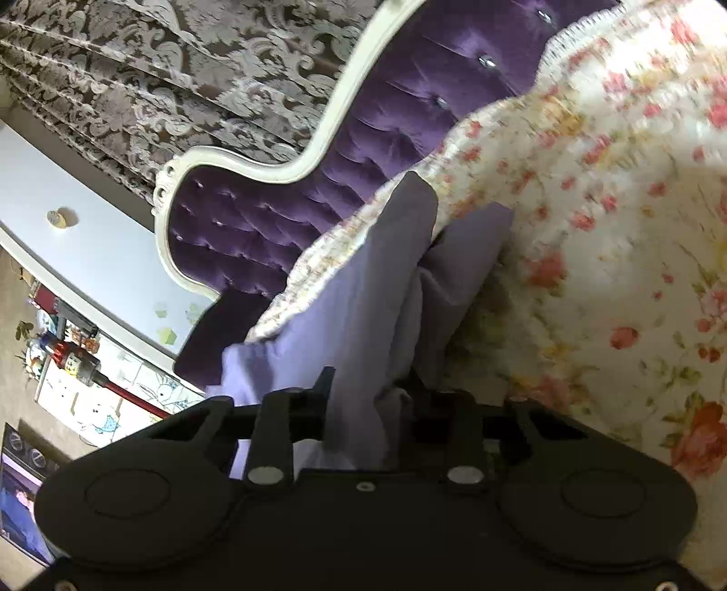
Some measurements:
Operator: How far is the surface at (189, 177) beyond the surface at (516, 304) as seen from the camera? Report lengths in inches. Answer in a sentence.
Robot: The surface at (189, 177) is farther from the camera than the surface at (516, 304) by 25.4 inches.
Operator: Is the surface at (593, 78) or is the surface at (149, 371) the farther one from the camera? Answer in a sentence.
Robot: As for the surface at (593, 78) and the surface at (149, 371), the farther away is the surface at (149, 371).
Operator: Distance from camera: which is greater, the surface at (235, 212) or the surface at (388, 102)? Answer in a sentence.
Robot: Between the surface at (388, 102) and the surface at (235, 212), the one that lies farther from the camera is the surface at (235, 212).
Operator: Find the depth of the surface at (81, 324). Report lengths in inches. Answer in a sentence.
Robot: The surface at (81, 324) has a depth from the camera of 33.0 inches.
